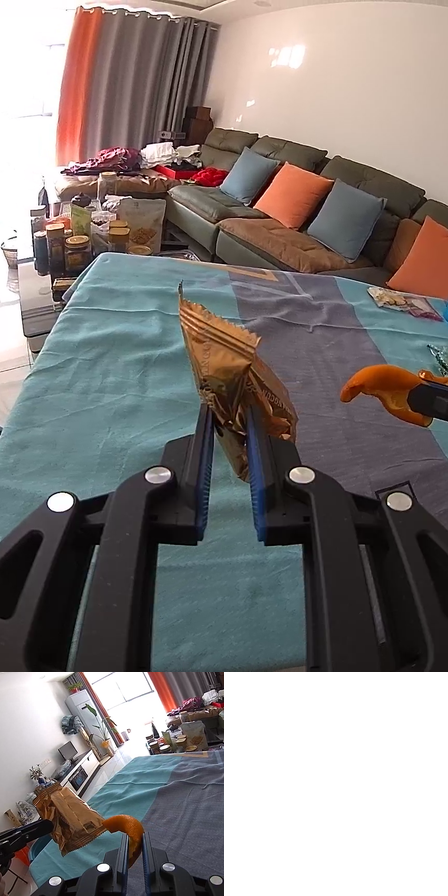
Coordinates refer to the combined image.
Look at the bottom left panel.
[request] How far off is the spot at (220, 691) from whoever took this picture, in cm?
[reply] Estimated at 198.8 centimetres.
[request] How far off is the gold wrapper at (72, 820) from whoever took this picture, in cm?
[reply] Estimated at 18.7 centimetres.
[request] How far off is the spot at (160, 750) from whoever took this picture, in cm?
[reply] Estimated at 106.1 centimetres.
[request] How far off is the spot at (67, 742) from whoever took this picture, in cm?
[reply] Estimated at 300.3 centimetres.
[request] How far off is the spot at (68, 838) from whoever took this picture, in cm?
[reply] Estimated at 18.4 centimetres.
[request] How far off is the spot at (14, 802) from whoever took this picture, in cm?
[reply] Estimated at 172.2 centimetres.
